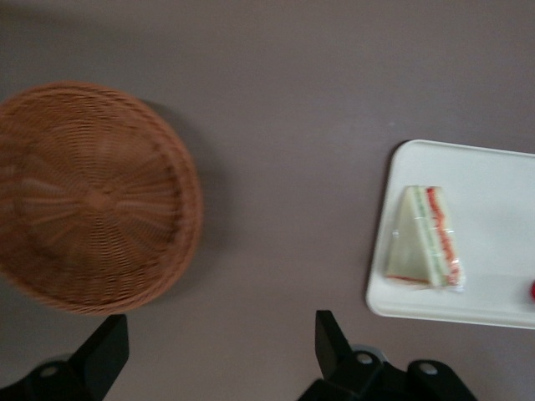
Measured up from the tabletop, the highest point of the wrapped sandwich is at 4.2 inches.
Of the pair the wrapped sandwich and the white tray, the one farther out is the white tray.
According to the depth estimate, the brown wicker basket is 17.3 inches from the camera.
